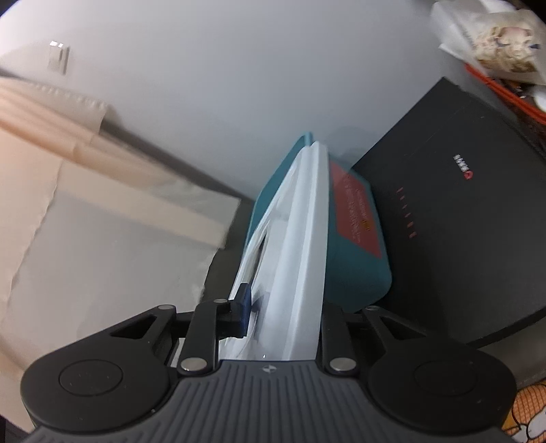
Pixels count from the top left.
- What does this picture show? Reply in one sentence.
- A gripper with two black fingers is at a white object, with a dark teal box-like item, a flat black item and some pale fabric around it.
- Tell me the distance from the viewpoint to the box @ (355, 239). In inches, please. No need to be exact. Return JSON.
- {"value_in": 11}
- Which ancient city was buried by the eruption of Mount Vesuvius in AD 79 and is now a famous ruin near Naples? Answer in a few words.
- Pompeii
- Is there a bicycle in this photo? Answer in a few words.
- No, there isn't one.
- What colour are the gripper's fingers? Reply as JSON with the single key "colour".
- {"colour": "black"}
